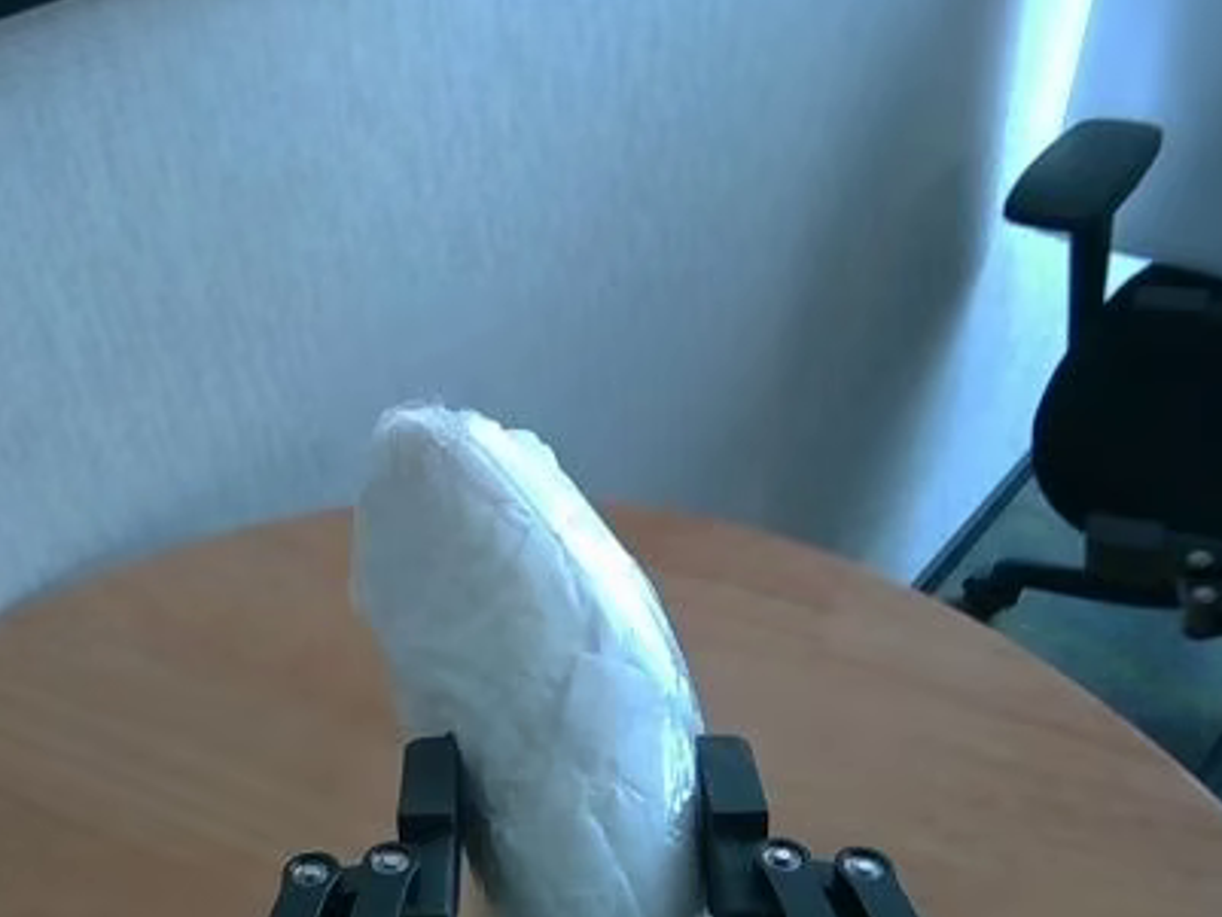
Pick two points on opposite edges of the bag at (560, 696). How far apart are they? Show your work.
Physical span ≈ 3.5 cm
Edge pixels: (456, 737), (680, 650)
Apparent span = sqrt((680 - 456)^2 + (737 - 650)^2) = 240 px
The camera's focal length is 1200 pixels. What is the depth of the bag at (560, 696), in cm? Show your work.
Depth = focal length * physical span / apparent span = 1200 * 3.5 / 240 = 17.5 cm
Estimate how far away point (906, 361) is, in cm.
122.3
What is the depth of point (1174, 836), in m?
0.37
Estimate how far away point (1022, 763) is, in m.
0.40
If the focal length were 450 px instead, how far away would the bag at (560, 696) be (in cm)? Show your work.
Depth = focal length * physical span / apparent span = 450 * 3.5 / 240 = 6.6 cm
